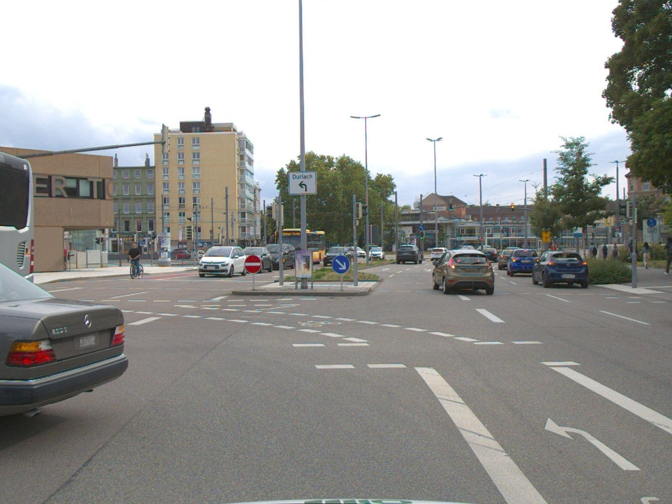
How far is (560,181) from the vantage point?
114 feet

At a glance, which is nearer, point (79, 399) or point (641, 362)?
point (79, 399)

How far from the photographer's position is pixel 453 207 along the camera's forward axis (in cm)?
7853

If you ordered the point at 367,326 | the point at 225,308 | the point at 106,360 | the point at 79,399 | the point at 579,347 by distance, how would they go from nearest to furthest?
the point at 79,399 → the point at 106,360 → the point at 579,347 → the point at 367,326 → the point at 225,308

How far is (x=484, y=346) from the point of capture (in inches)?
426

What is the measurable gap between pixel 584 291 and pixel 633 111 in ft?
48.3

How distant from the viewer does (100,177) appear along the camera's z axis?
4606 cm

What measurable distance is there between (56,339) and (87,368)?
48cm

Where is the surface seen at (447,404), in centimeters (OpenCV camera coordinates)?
(111, 145, 680)

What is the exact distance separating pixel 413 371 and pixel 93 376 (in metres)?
4.34

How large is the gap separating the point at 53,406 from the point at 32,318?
1.97 feet

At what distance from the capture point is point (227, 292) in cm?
2282

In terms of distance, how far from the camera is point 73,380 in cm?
490

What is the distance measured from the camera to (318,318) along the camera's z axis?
574 inches

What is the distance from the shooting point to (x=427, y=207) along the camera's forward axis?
3109 inches

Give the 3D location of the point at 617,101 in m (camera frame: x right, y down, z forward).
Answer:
(15.75, -8.05, 38.24)

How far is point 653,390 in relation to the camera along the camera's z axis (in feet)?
24.6

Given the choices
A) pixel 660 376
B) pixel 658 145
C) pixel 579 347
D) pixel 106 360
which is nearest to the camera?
pixel 106 360

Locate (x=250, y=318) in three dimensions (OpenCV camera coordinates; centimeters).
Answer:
(-183, 136, 1451)

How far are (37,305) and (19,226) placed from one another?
9.08 m

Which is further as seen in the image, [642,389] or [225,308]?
[225,308]

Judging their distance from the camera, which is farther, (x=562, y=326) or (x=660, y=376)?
(x=562, y=326)

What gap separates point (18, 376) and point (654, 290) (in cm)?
2332
